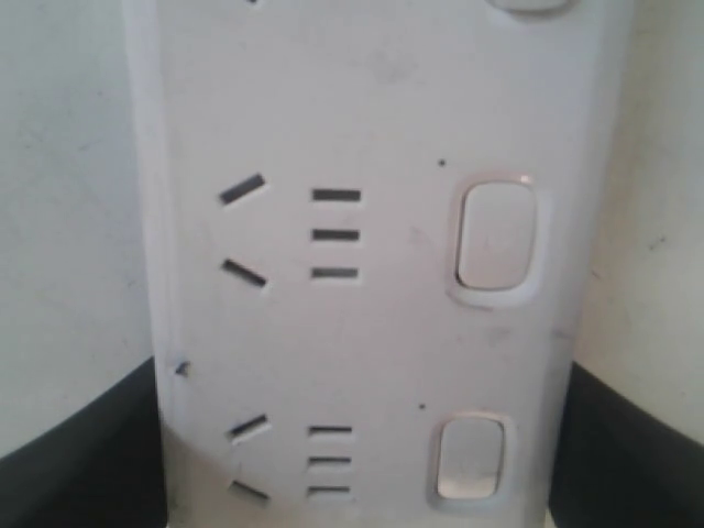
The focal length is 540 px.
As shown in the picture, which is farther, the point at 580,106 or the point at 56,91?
the point at 56,91

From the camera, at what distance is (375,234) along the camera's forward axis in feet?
0.235

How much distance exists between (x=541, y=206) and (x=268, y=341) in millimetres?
43

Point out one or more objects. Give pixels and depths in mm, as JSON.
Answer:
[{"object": "strip", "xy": [385, 319], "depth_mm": 75}]

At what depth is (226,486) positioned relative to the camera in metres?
0.085

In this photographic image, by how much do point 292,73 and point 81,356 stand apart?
0.093 m

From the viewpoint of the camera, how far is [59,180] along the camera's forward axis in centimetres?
11.2

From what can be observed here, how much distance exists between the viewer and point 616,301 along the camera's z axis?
0.395ft

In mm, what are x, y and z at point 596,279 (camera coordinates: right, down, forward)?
(54, 9, 119)

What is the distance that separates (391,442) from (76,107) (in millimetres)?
87

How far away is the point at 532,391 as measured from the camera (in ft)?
0.263

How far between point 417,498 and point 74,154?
0.302 feet

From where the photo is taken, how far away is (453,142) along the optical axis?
6.9cm

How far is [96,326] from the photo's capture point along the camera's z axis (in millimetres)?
122

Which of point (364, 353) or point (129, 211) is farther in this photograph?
point (129, 211)

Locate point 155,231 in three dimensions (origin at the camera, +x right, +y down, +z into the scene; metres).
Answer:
(-0.026, -0.001, 0.073)

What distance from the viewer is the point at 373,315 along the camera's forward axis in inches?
2.95
